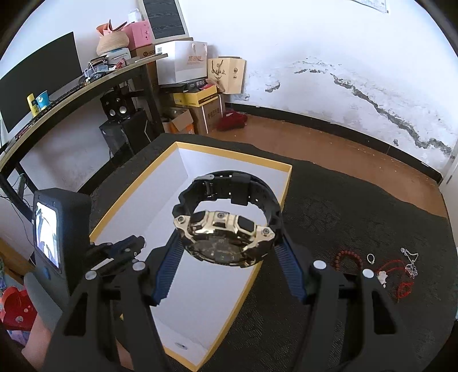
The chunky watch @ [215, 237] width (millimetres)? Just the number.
67
